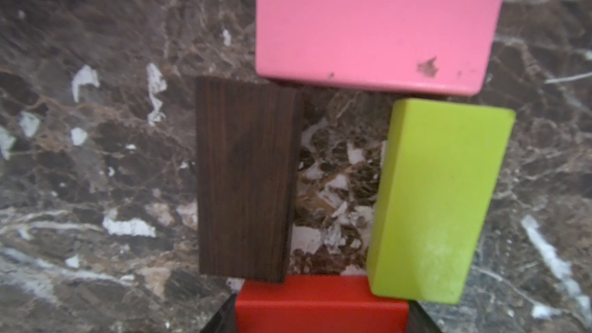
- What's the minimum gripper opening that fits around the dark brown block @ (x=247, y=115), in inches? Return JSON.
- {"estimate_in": 1.2}
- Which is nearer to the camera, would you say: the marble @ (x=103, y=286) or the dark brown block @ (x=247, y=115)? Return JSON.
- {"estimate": "dark brown block"}
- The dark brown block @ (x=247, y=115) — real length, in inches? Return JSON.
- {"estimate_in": 2.3}
